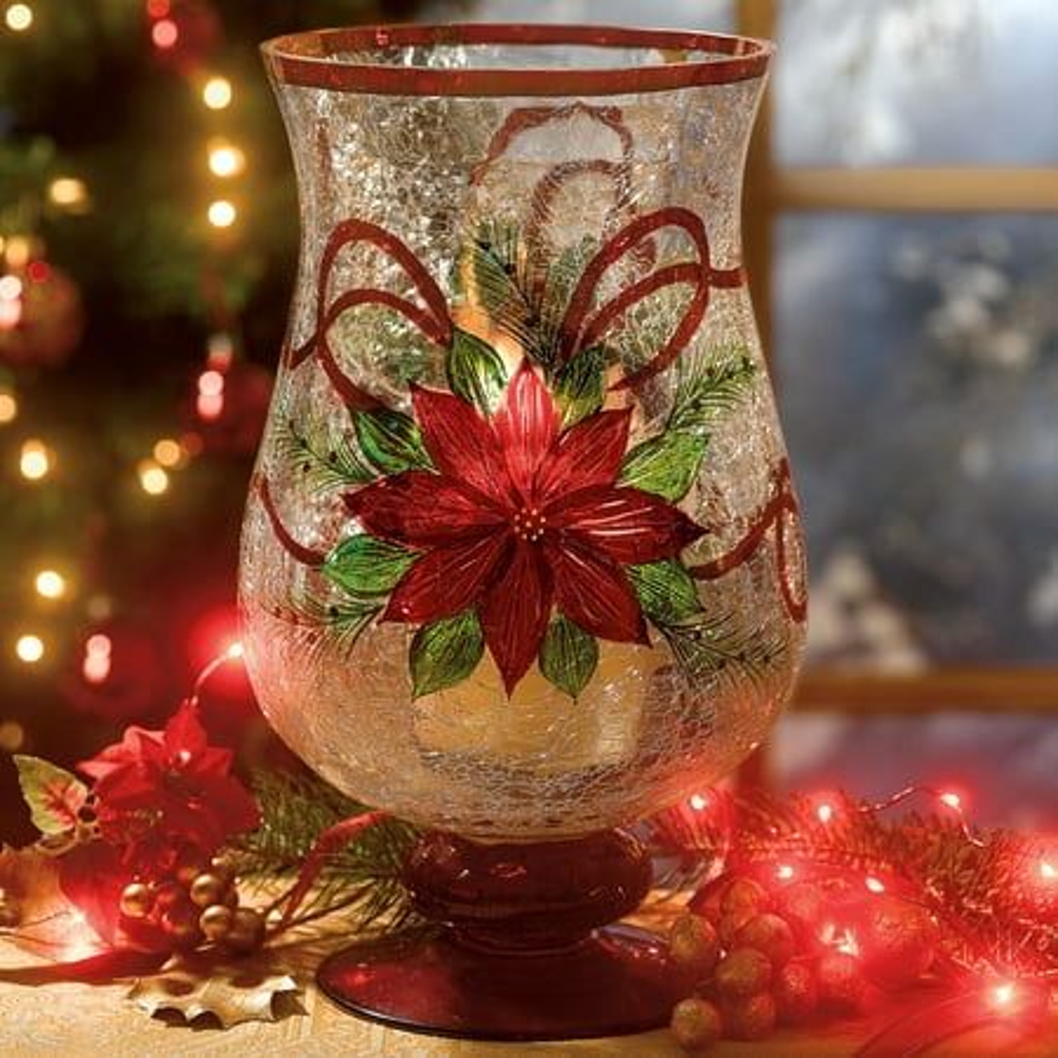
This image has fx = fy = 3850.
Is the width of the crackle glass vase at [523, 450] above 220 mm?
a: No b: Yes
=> a
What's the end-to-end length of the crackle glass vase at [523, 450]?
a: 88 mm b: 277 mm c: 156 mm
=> b
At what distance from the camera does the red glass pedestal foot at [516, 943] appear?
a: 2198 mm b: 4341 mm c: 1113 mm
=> c
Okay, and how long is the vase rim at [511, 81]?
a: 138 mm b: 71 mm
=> a
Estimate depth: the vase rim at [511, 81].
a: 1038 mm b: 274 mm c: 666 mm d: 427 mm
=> a
